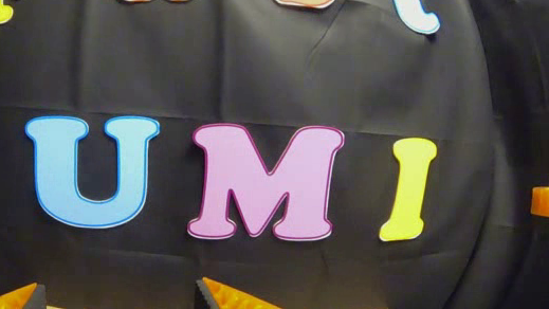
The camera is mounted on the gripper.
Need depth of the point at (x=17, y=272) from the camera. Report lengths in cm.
67.8 cm
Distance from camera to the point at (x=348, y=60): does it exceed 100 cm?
Nope
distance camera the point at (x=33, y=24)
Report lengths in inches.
24.6 in
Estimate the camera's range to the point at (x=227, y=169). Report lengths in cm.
78.8 cm
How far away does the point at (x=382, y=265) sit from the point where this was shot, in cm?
87.0 cm
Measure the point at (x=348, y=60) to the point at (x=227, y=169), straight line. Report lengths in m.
0.421 m
